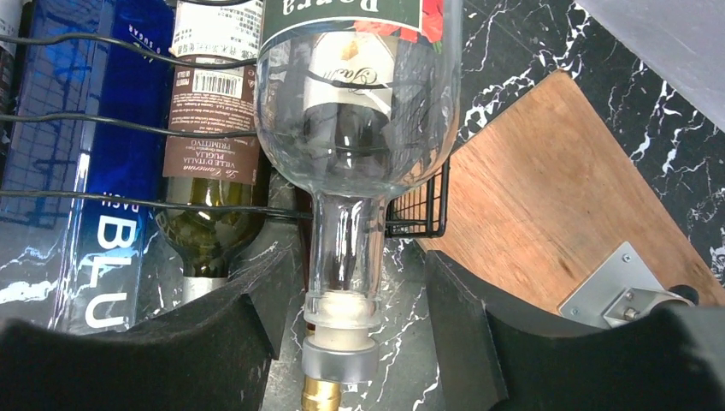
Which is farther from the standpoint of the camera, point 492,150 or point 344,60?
point 492,150

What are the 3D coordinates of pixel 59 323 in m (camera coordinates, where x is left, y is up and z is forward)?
(0.175, -0.065, 0.211)

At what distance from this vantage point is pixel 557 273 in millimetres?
341

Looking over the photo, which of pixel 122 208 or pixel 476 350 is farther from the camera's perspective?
pixel 122 208

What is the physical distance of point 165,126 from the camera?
10.71 inches

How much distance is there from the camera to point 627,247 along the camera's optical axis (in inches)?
13.85

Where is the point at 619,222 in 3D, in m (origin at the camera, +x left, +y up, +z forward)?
(-0.248, -0.012, 0.356)

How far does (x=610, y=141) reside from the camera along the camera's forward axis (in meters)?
0.36

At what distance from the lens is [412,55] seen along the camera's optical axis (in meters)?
0.13

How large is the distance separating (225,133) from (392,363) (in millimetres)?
234

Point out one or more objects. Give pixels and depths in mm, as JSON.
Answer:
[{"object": "wine bottle", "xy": [359, 120], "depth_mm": 134}]

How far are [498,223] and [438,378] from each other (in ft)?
0.49

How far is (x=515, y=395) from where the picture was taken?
0.205ft

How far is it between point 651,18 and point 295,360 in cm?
46.5

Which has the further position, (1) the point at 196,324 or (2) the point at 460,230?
(2) the point at 460,230

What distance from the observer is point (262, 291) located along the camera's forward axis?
0.10 meters

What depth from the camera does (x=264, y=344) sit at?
4.20 inches

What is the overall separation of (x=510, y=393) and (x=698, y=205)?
1.515ft
